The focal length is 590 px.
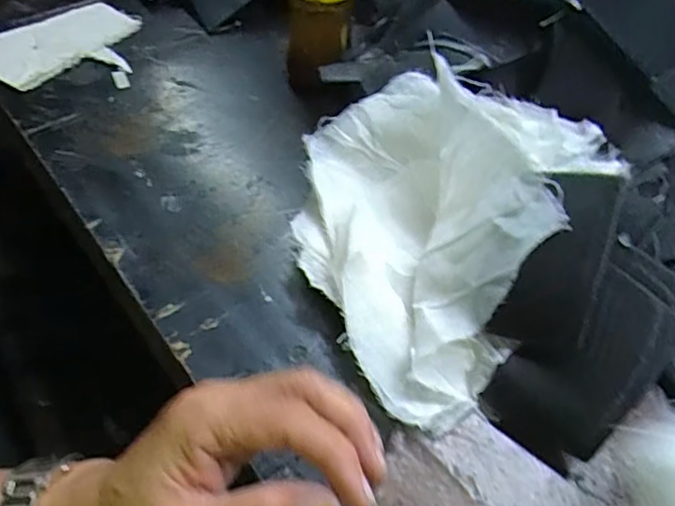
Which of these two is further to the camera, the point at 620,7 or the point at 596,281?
the point at 620,7

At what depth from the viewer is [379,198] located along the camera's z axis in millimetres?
441

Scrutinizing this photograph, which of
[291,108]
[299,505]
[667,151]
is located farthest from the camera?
[291,108]

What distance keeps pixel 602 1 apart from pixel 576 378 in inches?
10.12

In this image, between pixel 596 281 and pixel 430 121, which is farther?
pixel 430 121

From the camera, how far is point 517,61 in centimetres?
42.5

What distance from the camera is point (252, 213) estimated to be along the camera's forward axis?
1.548 ft

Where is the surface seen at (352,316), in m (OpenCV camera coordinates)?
(0.010, 0.042, 0.386)

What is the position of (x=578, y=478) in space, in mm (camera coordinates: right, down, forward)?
(138, 129, 335)

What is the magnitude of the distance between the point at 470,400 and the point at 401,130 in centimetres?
20.6

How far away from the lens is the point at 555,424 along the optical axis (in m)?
0.332

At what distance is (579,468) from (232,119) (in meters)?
0.403

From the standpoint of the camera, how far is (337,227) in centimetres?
41.9

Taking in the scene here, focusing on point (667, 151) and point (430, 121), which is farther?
point (667, 151)

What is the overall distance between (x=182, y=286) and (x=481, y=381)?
219 millimetres

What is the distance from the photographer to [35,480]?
266mm

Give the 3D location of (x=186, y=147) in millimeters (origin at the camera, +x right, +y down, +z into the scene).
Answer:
(-135, -95, 522)

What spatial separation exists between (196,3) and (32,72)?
18.5 centimetres

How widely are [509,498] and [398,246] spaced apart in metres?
0.180

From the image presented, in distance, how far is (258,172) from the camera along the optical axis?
501 mm

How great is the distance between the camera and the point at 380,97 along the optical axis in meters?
0.454

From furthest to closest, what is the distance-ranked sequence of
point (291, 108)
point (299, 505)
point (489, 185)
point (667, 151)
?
1. point (291, 108)
2. point (667, 151)
3. point (489, 185)
4. point (299, 505)

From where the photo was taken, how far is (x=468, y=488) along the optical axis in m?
0.328
